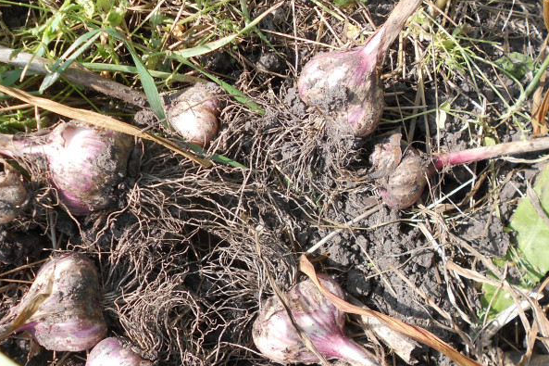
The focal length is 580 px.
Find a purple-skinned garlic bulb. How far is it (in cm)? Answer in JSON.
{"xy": [308, 321], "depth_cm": 29.4}
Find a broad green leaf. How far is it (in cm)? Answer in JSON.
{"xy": [536, 227], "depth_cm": 31.0}
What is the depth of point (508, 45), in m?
0.320
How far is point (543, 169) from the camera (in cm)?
31.0
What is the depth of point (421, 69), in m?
0.314
